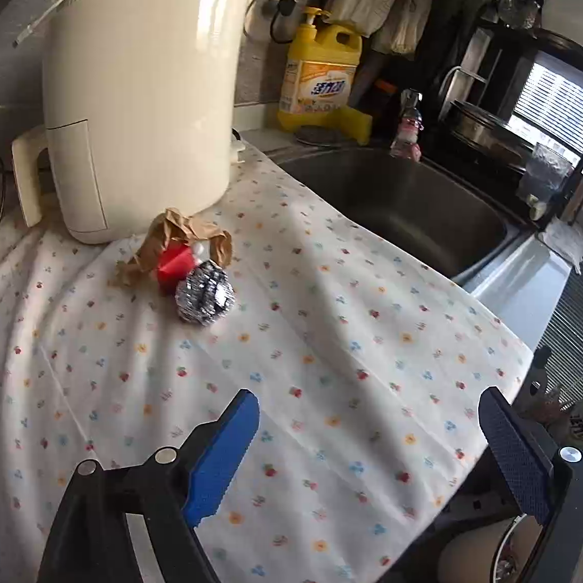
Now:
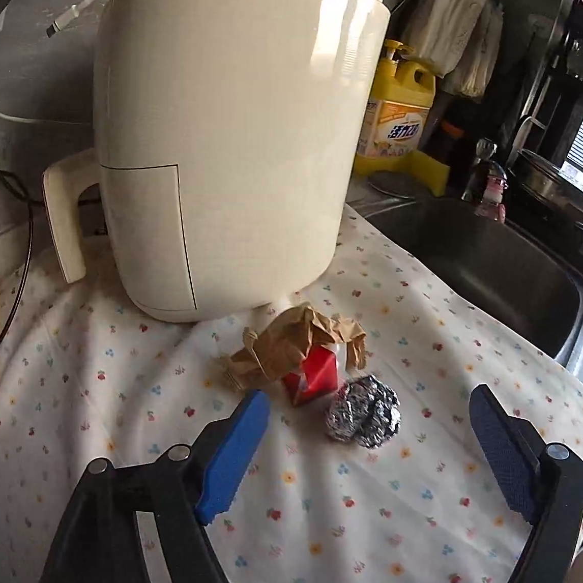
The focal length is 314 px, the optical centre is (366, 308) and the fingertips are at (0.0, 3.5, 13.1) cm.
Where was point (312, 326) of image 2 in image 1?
[168, 222]
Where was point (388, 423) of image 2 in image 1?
[215, 297]
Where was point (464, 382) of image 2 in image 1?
[315, 280]
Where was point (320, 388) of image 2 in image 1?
[173, 273]
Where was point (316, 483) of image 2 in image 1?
[161, 354]
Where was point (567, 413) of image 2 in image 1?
[450, 326]
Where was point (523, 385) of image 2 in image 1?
[390, 291]
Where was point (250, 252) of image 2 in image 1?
[143, 180]
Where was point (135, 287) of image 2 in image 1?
[68, 218]
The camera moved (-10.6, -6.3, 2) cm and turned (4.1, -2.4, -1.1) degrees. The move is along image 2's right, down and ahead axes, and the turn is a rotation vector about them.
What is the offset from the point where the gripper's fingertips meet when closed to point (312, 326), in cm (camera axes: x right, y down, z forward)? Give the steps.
In image 1: (168, 222)
Lens distortion: too large to triangulate
Estimated depth: about 18.5 cm
Right of the camera = (x - centre x) * depth / focal length = (312 - 366) * 18.5 / 314 = -3.2 cm
Down from the camera = (y - centre y) * depth / focal length = (326 - 308) * 18.5 / 314 = 1.1 cm
From the fingertips = (right, down, depth) - fingertips = (-3.2, 1.1, 18.5) - (0.0, 3.5, 13.1) = (-3.2, -2.4, 5.4) cm
Would the fingertips close on that exact spot? no
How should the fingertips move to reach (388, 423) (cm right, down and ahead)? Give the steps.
In image 1: (215, 297)
Lens distortion: too large to triangulate
Estimated depth: about 17.8 cm
Right of the camera: about 1.3 cm
Down from the camera: about 6.9 cm
From the fingertips = (right, down, depth) - fingertips = (1.3, 6.9, 17.8) - (0.0, 3.5, 13.1) = (1.3, 3.4, 4.7) cm
Would the fingertips close on that exact spot? no
